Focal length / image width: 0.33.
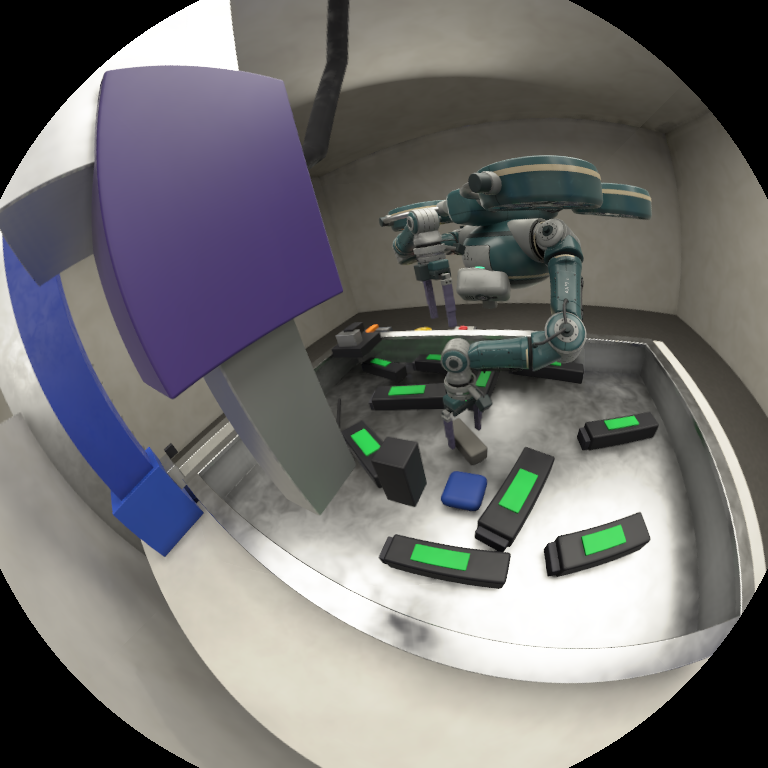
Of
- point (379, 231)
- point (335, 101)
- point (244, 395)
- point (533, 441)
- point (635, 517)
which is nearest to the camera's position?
point (244, 395)

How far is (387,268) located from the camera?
172.16 inches

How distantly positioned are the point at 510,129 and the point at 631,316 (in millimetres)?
3227

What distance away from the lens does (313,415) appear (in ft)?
0.675

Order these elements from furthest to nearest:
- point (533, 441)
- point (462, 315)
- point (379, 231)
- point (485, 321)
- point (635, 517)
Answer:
1. point (379, 231)
2. point (462, 315)
3. point (485, 321)
4. point (533, 441)
5. point (635, 517)

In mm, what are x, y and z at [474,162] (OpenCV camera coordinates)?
(1338, -3276, 2627)

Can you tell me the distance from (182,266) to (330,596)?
40.6 centimetres

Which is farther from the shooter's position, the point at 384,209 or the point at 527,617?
the point at 384,209

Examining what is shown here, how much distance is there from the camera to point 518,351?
1.372 ft

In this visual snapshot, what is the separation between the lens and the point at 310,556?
456 millimetres

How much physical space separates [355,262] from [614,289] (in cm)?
463.3

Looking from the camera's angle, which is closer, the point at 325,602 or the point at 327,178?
the point at 325,602

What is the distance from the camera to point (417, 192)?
3304mm

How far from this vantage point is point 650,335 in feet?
6.262

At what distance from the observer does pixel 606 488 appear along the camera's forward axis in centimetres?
38.3

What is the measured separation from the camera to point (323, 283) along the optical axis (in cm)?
16.4

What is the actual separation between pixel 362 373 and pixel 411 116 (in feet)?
11.418

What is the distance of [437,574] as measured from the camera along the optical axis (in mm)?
341

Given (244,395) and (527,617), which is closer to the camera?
(244,395)

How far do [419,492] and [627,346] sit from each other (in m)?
0.897

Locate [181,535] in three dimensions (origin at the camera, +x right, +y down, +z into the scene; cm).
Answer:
(-65.0, 48.6, 53.9)

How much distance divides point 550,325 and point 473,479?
0.347 m

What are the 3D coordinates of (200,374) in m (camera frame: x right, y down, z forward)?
(-0.085, -0.004, 0.098)
